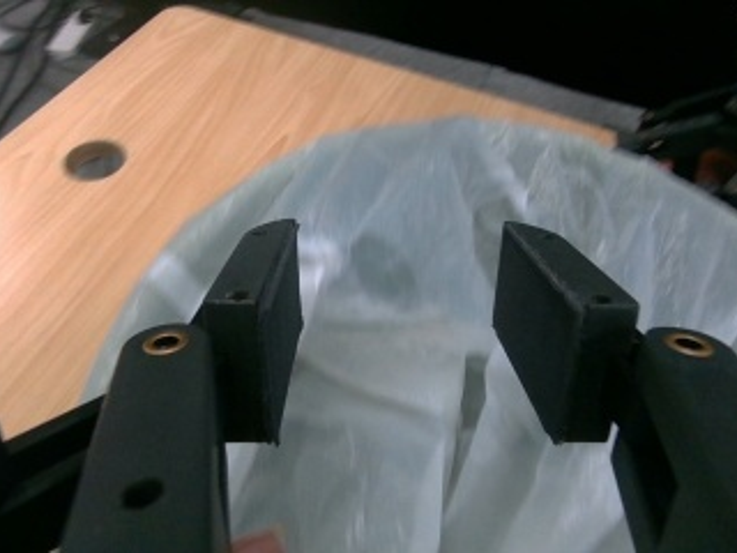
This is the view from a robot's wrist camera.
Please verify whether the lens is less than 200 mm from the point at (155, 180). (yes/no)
No
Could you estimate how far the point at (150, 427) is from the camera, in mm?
60 mm
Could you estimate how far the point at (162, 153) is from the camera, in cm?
43.4 cm
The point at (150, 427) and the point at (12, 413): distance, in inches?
12.3 in
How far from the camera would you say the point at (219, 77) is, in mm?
501 mm
